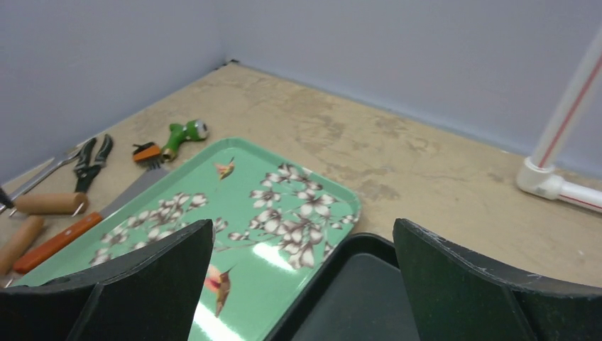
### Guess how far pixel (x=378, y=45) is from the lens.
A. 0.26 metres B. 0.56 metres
B. 0.56 metres

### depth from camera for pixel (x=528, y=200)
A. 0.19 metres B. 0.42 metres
B. 0.42 metres

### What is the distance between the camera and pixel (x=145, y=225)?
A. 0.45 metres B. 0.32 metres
A. 0.45 metres

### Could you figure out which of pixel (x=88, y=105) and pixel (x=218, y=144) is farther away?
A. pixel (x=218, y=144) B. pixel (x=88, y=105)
B. pixel (x=88, y=105)

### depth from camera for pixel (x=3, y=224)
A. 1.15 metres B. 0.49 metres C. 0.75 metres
B. 0.49 metres

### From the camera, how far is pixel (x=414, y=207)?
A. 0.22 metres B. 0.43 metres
B. 0.43 metres

